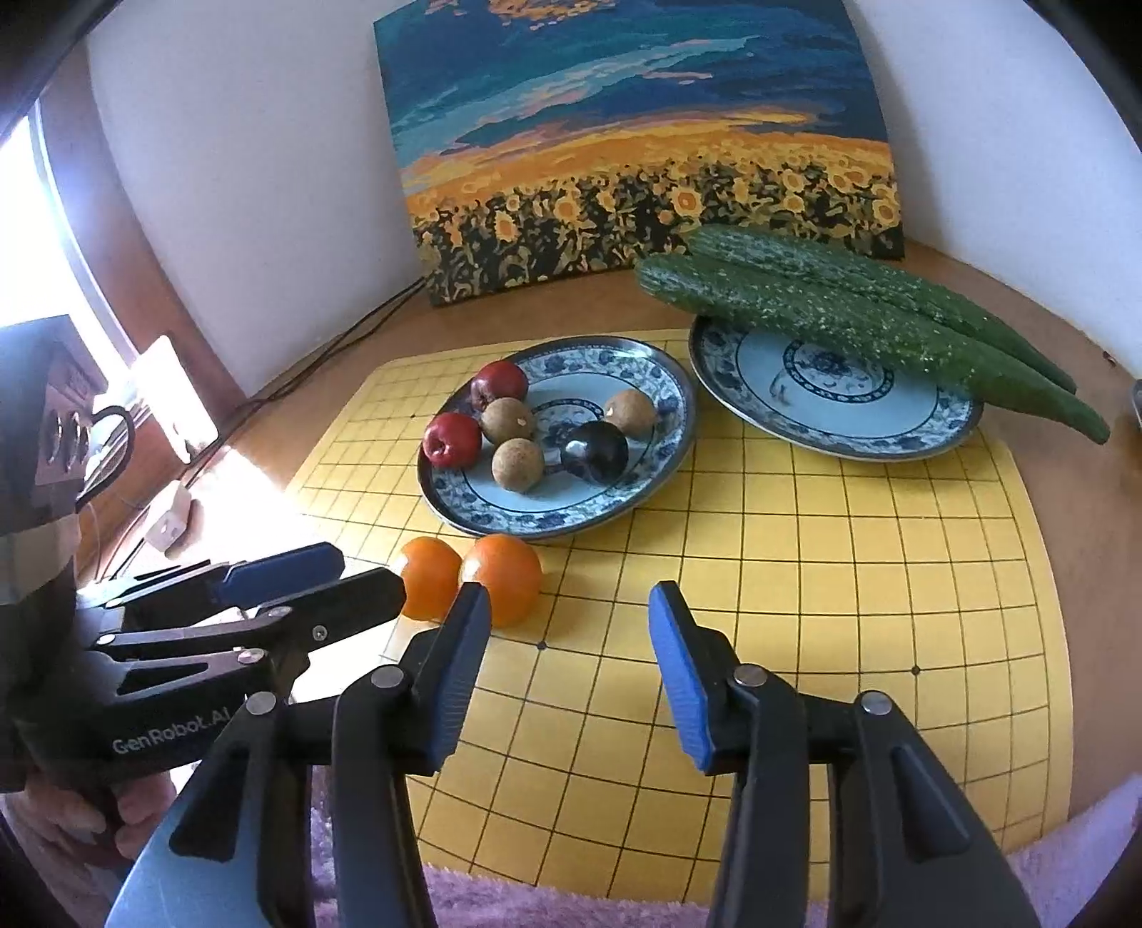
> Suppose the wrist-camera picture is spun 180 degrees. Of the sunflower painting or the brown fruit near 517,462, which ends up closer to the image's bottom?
the sunflower painting
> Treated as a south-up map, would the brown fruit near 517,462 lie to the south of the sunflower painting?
no
